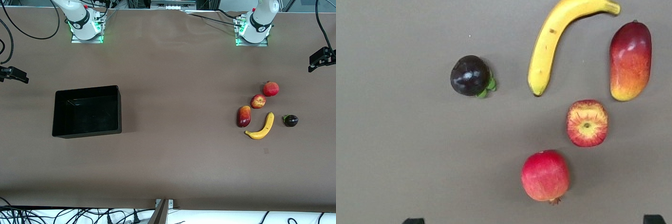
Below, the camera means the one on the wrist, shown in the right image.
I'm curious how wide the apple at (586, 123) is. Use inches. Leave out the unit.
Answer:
2.4
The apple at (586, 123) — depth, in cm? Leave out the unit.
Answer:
55.0
